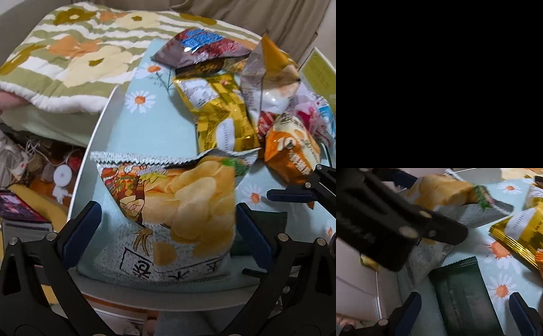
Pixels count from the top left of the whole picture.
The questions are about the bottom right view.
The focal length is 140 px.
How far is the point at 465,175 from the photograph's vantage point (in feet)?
0.62

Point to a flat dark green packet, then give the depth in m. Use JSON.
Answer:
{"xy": [468, 311], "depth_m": 0.111}

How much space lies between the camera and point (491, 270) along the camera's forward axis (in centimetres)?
13.0

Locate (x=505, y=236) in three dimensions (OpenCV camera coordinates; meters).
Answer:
(0.068, -0.017, 0.129)

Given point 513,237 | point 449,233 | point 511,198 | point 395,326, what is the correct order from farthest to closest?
point 511,198, point 513,237, point 449,233, point 395,326

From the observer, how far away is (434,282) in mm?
134

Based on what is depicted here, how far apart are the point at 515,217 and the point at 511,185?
120 millimetres

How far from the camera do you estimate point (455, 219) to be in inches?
4.38

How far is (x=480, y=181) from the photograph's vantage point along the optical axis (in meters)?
0.20

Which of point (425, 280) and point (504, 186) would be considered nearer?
point (425, 280)

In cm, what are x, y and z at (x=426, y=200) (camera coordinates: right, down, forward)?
(-1.2, -4.1, 10.3)

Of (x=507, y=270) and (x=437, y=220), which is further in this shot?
(x=507, y=270)

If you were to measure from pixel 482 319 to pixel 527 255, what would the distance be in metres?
0.07

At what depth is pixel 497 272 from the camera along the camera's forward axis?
127 millimetres

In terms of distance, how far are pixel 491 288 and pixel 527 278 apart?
4.0cm

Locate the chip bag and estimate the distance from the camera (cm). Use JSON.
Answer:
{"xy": [446, 194], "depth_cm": 9.4}

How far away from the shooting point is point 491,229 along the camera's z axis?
0.471 ft

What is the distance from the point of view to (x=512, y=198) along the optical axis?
7.03 inches
